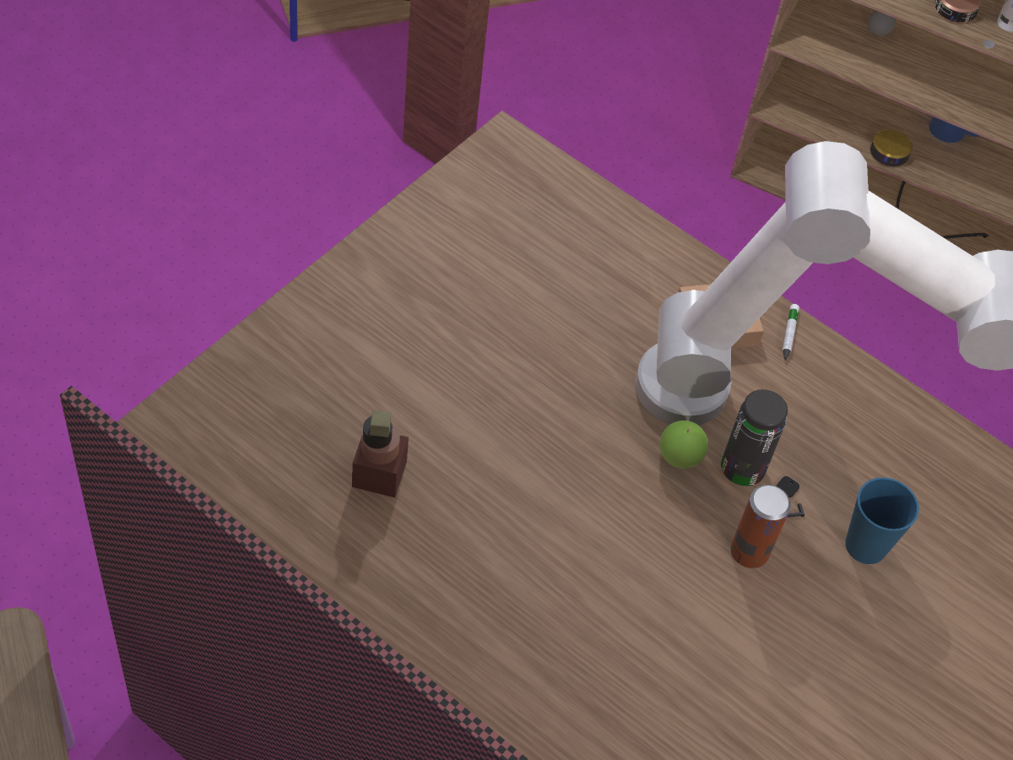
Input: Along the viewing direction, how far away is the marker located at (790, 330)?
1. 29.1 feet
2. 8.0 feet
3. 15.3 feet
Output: 2
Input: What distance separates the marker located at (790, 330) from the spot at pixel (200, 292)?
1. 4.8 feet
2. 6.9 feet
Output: 1
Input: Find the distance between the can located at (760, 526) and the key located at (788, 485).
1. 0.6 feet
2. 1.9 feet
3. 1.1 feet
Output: 1
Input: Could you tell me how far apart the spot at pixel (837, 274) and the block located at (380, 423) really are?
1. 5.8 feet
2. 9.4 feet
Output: 1
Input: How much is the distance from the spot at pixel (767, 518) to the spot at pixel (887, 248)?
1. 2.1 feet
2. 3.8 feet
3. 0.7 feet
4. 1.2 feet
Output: 4
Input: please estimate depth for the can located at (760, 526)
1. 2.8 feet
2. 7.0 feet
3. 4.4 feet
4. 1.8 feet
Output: 2
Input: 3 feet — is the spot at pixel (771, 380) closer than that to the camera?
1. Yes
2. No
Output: 2
